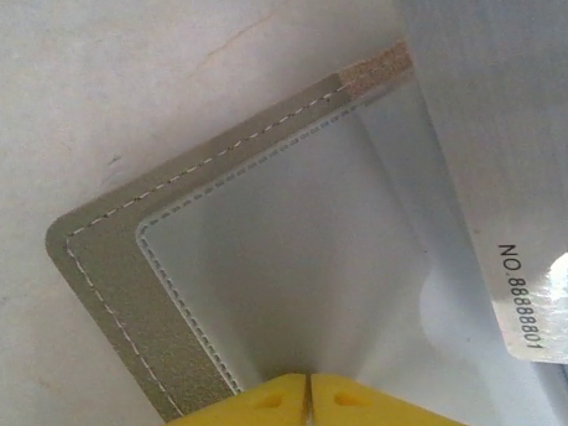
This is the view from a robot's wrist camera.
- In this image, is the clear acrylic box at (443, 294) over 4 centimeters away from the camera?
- This image doesn't seem to have a clear acrylic box in it.
- I need to know: is the spot at pixel (116, 360) over 6 centimeters from the camera?
- yes
